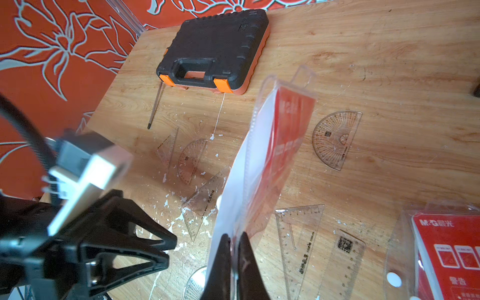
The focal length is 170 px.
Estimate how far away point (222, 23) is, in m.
0.415
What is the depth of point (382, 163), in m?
0.236
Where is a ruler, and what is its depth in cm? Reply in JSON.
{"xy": [342, 269], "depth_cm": 21.2}
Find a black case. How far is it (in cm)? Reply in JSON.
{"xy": [215, 43], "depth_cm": 39.7}
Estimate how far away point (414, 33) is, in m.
0.283
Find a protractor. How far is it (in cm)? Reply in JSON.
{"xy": [334, 131], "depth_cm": 27.6}
